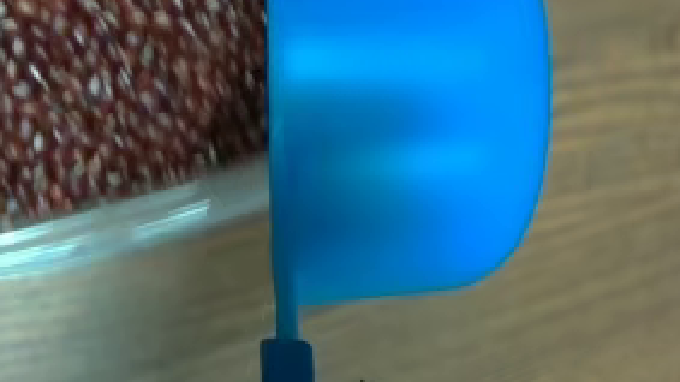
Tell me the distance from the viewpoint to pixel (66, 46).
9.3 inches.
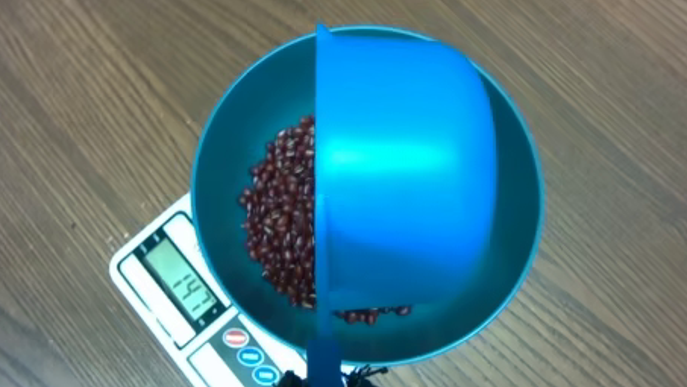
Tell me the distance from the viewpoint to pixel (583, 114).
14.3 inches.
